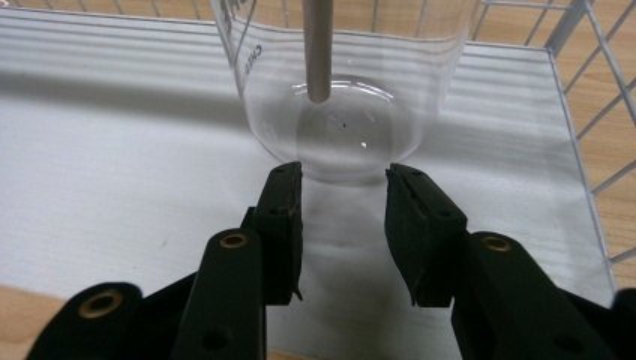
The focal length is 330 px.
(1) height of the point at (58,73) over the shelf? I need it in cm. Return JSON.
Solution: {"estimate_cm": 0.0}
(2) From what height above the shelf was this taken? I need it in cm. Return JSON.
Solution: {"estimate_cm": 10.4}
